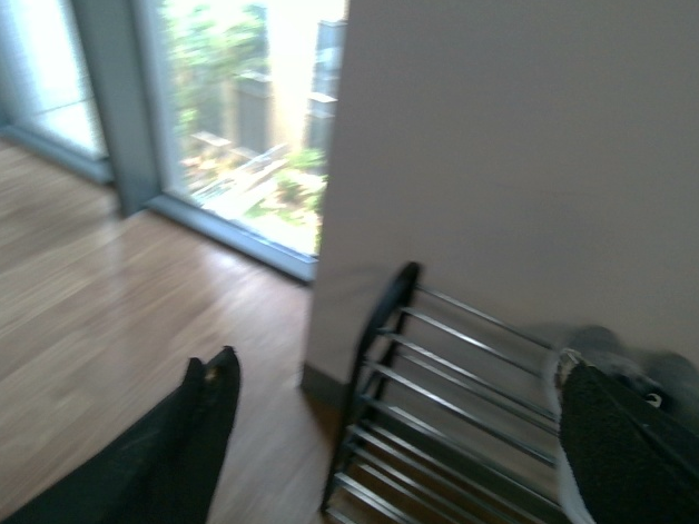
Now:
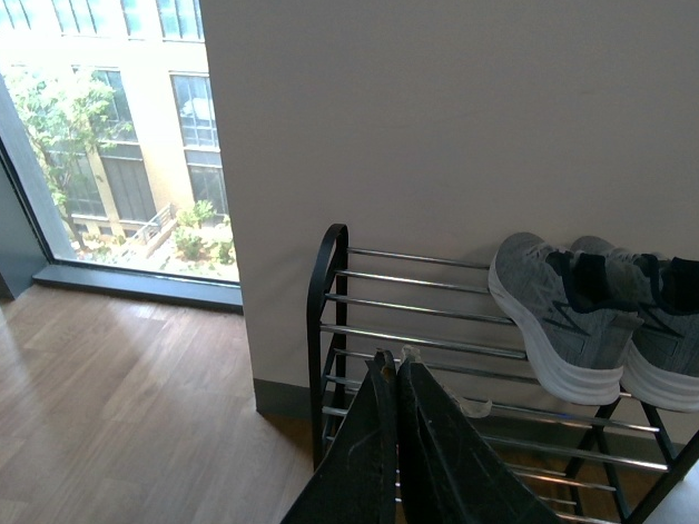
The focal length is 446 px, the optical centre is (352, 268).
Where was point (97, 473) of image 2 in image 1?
[153, 395]
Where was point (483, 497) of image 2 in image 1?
on the gripper
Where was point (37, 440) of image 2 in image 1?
[115, 349]
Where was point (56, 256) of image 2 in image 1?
[167, 189]
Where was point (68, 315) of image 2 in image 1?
[166, 244]
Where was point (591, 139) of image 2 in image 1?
out of view
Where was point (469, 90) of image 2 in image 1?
[583, 172]
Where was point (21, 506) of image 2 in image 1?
[92, 401]
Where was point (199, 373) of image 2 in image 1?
[259, 334]
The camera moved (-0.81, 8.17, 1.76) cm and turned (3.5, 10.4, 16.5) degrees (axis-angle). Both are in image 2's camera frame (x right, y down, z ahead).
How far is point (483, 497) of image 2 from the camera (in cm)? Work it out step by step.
Same point in image 1: it moves with the camera, so can't triangulate
Depth ≈ 6.0 cm
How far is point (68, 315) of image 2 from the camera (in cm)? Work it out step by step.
Same point in image 1: (166, 244)
Lens distortion: small
Without the rotation = (166, 244) rotated by (-3.5, -10.4, -16.5) degrees = (68, 342)
Parallax in y = 342 - 315 = 27 px
Pixels from centre = 342 - 268 = 74 px
Depth = (focal length × move down - pixels from centre × move ahead) / parallax = (446 × 8.17 - 74 × 1.76) / 27 = (3643.82 - 130.24) / 27 = 3513.58 / 27 = 130.1 cm
